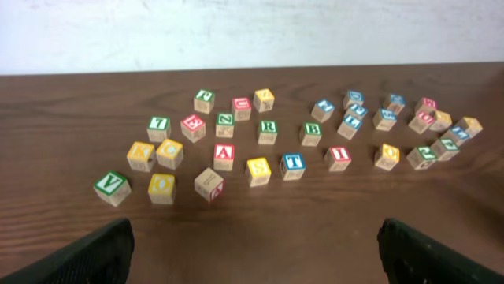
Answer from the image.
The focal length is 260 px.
Which way could the yellow-faced cube located at [161, 186] slide in the image and risk hitting the green-faced cube located at [268, 126], left or right?
right
If the hand sits mid-frame, which side of it, right or left, has less room to spare because of the yellow-faced cube located at [161, 186]?
left
